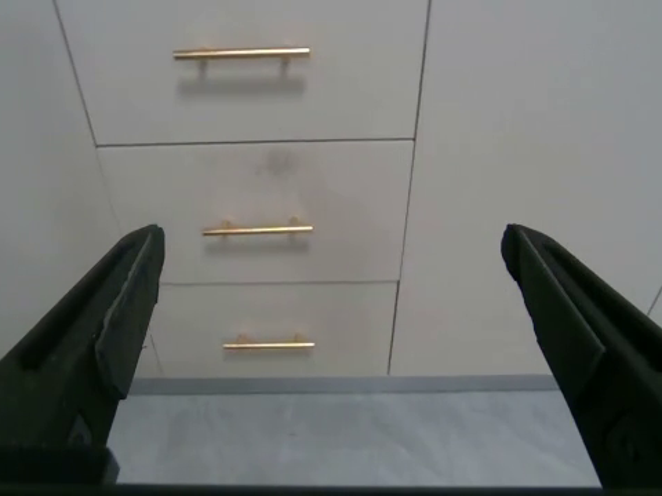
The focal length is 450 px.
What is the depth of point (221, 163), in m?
0.561
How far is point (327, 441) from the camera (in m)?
0.787
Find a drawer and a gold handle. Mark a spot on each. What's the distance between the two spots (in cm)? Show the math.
Drawer: pixel (334, 95), depth ≈ 51.5 cm
Gold handle: pixel (284, 53), depth ≈ 47.7 cm
Difference across the image ≈ 6.4 cm
Depth difference = 51.5 - 47.7 = 3.8 cm
Straight-line distance = sqrt(difference across the image^2 + depth difference^2) = sqrt(6.4^2 + 3.8^2) = 7.4 cm
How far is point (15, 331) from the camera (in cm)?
74.5
